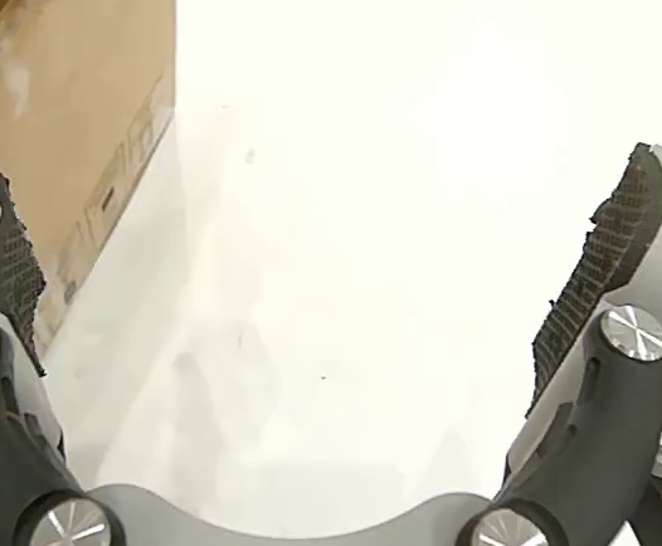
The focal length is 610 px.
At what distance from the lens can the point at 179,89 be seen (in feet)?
1.074

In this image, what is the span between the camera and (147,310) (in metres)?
0.285

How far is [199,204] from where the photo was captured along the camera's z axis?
0.307 metres

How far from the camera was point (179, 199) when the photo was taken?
1.003 feet

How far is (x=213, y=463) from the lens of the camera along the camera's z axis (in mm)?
269

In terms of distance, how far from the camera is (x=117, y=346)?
27.8 cm

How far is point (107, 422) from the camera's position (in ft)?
0.878

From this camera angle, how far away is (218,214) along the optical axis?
307 mm

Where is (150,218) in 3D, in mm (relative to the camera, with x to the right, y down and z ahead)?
(-93, -26, 300)

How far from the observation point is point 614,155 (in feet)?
1.215
